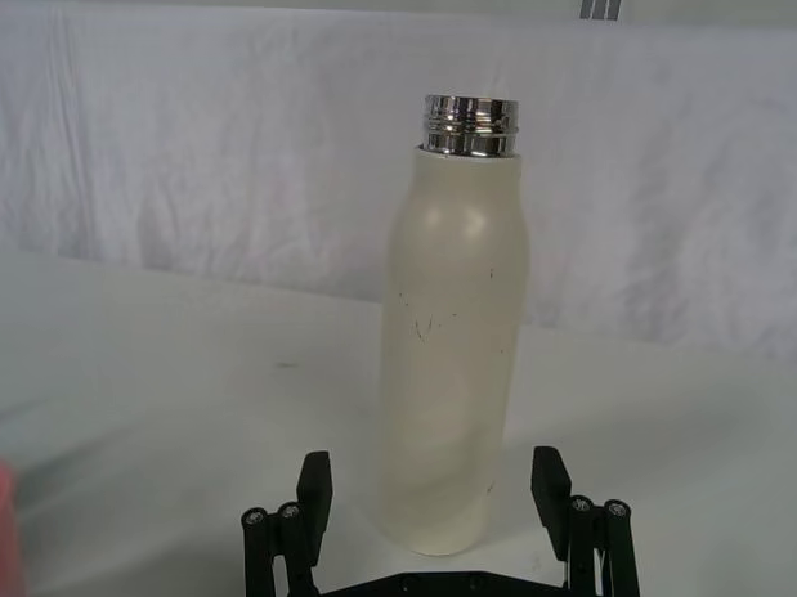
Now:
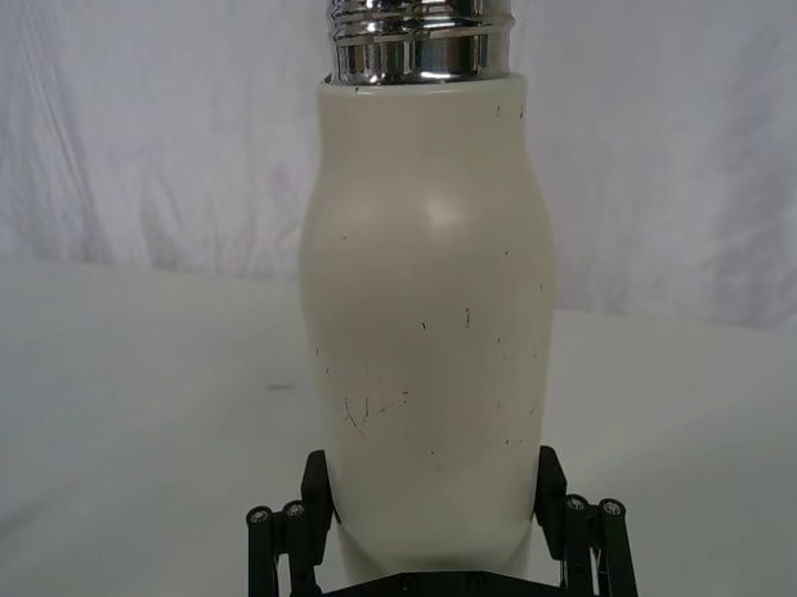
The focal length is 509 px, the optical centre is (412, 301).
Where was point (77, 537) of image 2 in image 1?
[137, 464]
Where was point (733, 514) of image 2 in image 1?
[626, 456]
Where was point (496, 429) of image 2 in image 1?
[493, 339]
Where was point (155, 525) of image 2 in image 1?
[199, 458]
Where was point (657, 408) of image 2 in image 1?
[578, 392]
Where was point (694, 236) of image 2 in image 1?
[611, 270]
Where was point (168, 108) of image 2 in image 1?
[181, 130]
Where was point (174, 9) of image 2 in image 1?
[199, 50]
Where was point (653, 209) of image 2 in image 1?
[581, 247]
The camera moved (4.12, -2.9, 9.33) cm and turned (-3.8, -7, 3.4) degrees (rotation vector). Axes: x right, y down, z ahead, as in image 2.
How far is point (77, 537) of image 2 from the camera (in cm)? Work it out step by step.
In image 1: (137, 464)
Lens distortion: small
Corrected for the turn = (137, 464) rotated by (3.8, 7, -3.4) degrees = (225, 433)
Parallax in x = 225 - 77 = 148 px
Pixels from centre = 225 - 412 = -187 px
Depth = (focal length · move right - pixels from centre · move ahead) / parallax = (509 · 4.12 - (-187) · 9.33) / 148 = (2097.08 - (-1744.71)) / 148 = 3841.79 / 148 = 26.0 cm
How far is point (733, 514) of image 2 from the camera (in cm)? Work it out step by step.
In image 1: (626, 456)
Lens distortion: small
Corrected for the turn = (626, 456) rotated by (3.8, 7, -3.4) degrees = (707, 413)
Parallax in y = 413 - 514 = -101 px
Pixels from centre = 413 - 301 = 112 px
Depth = (focal length · move down - pixels from centre · move ahead) / parallax = (509 · (-2.9) - 112 · 9.33) / (-101) = (-1476.1 - 1044.96) / (-101) = -2521.06 / (-101) = 25.0 cm
